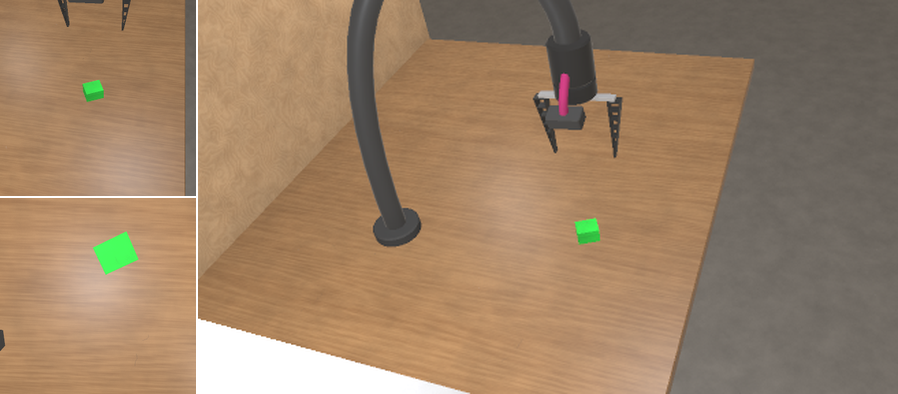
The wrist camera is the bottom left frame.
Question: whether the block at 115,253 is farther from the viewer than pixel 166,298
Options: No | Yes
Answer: No

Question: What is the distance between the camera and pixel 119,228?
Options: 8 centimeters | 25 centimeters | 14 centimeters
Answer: 25 centimeters

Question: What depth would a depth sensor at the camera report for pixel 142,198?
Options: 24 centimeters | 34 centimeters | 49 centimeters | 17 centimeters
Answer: 24 centimeters

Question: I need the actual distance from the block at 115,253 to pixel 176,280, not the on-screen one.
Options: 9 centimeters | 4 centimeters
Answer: 9 centimeters

